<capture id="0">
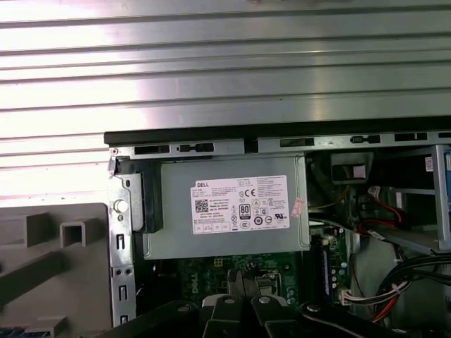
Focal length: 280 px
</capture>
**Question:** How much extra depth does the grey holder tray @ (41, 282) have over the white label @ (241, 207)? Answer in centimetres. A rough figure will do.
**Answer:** That's about 10 centimeters.

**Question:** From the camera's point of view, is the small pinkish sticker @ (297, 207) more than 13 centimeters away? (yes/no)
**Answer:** Yes

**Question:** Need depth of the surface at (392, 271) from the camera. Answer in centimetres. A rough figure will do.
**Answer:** Looks like 32 centimeters.

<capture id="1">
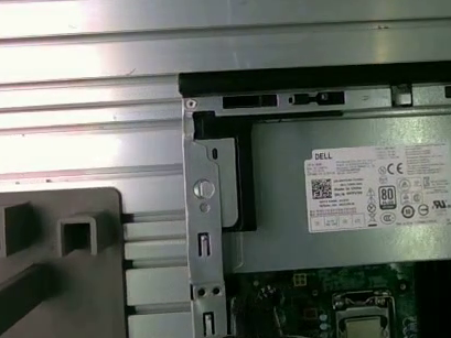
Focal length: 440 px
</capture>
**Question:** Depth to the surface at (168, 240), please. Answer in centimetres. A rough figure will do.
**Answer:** 38 centimeters from the camera.

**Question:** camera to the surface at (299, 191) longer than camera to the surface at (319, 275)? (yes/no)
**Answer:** No

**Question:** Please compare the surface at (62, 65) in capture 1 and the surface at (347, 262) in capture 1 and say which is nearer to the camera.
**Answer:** The closer one is the surface at (347, 262) in capture 1.

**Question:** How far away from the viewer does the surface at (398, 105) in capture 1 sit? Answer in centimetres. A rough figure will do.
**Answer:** 22 centimeters or so.

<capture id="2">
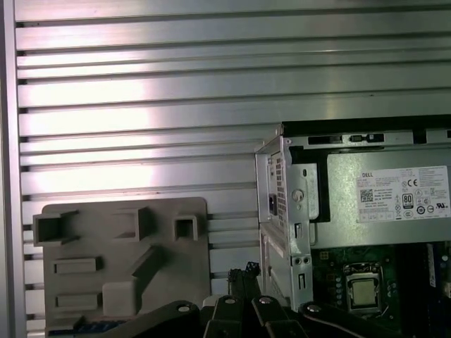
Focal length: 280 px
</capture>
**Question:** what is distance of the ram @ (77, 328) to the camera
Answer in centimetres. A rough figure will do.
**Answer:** The depth is 35 centimeters.

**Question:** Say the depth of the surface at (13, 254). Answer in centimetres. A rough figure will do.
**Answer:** About 37 centimeters from the camera.

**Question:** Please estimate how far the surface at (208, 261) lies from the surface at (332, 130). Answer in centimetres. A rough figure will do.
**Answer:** Just about 24 centimeters.

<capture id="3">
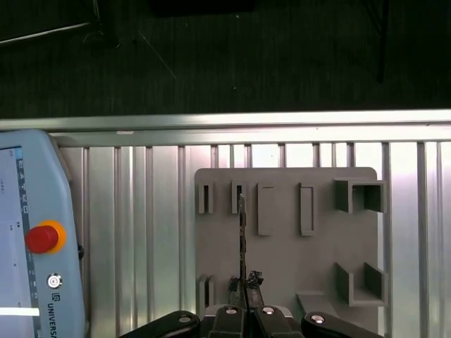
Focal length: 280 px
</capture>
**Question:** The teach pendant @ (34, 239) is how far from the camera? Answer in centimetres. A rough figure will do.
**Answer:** I'd estimate 29 centimeters.

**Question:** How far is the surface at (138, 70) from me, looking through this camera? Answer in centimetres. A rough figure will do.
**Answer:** 115 centimeters or so.

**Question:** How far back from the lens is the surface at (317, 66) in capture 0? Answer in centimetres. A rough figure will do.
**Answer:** The depth is 39 centimeters.

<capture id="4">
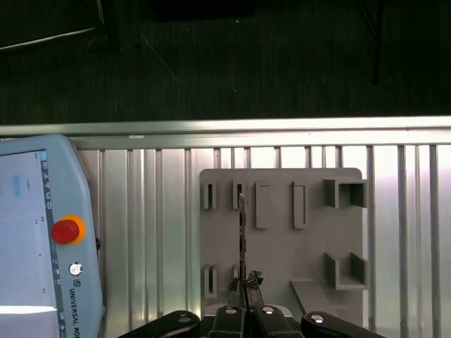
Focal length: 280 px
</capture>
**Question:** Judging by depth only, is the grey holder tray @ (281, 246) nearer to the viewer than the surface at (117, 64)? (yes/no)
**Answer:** Yes

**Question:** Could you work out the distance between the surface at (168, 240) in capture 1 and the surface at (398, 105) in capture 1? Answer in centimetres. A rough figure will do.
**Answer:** Approximately 24 centimeters.

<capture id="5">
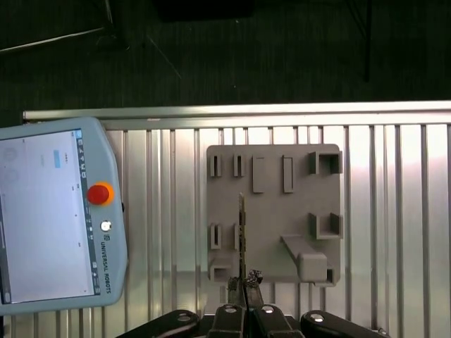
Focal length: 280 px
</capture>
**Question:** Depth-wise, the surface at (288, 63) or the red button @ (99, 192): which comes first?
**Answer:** The nearer one is the red button @ (99, 192).

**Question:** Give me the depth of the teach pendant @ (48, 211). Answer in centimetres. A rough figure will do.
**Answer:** Close to 43 centimeters.

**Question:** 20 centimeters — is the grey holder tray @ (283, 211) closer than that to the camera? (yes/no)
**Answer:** No

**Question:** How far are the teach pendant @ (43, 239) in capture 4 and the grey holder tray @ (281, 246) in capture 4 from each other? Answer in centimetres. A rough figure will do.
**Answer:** Straight line: 31 centimeters.

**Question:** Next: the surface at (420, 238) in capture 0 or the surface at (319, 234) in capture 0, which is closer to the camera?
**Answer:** The surface at (420, 238) in capture 0 is nearer the lens.

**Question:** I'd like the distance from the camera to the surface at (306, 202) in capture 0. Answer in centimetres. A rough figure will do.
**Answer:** The depth is 22 centimeters.

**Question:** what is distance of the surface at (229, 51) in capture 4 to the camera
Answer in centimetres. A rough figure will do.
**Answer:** About 117 centimeters from the camera.

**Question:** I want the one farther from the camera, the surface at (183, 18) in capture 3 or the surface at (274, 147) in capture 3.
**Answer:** The surface at (183, 18) in capture 3, it's more distant.

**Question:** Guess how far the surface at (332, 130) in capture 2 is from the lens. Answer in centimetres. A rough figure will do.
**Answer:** I'd say 21 centimeters.

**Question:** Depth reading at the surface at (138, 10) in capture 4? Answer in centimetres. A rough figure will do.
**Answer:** The surface at (138, 10) in capture 4 sits about 120 centimeters away.

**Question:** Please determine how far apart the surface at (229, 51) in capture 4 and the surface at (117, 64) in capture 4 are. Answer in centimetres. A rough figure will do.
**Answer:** About 49 centimeters apart.

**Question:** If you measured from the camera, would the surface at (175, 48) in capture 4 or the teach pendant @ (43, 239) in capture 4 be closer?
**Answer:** The teach pendant @ (43, 239) in capture 4, I think.

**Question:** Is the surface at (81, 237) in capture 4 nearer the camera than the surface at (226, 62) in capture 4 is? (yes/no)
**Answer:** Yes

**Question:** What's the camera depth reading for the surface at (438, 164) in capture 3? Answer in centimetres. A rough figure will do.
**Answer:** That's 32 centimeters.

